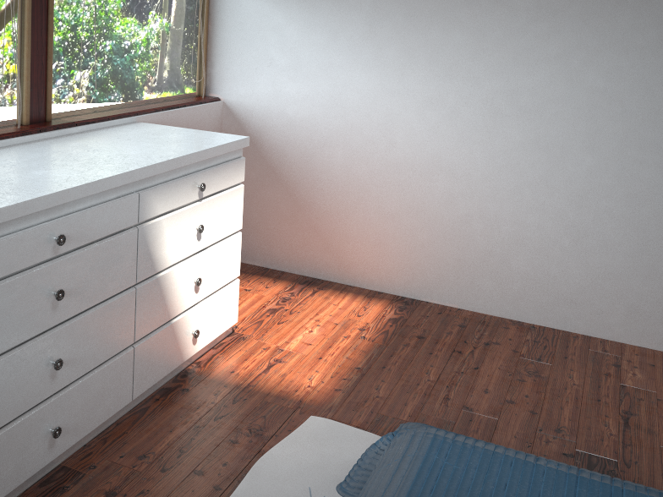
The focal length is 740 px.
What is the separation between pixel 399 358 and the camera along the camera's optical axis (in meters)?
3.29

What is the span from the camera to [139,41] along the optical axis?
3.43 m

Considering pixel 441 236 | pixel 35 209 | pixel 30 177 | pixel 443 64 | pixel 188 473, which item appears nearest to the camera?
pixel 35 209

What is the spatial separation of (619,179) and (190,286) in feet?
6.42

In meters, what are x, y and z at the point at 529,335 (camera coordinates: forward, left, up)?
(3.61, -0.91, -0.38)

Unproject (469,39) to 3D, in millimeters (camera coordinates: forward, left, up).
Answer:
(3454, -671, 993)

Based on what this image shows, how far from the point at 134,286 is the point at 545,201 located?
77.3 inches

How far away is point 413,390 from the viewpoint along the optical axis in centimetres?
305

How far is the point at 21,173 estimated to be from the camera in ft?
7.48

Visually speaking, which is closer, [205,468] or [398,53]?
[205,468]

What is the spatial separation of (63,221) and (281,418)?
1092 millimetres

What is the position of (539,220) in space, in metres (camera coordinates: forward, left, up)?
(3.58, -0.98, 0.14)

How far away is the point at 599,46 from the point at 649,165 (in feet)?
1.86

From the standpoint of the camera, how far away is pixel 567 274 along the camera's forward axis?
3.61m

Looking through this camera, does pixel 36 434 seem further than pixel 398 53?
No

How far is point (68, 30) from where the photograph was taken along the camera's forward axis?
2.97m

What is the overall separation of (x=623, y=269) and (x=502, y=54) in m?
1.12

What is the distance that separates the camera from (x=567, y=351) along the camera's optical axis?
348cm

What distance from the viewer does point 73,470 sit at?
7.99 ft

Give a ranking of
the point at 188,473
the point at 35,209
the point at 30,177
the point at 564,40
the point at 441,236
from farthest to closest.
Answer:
the point at 441,236 → the point at 564,40 → the point at 188,473 → the point at 30,177 → the point at 35,209

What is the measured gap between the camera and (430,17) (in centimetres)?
349

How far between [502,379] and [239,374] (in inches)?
41.6

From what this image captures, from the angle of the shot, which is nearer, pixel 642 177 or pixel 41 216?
pixel 41 216
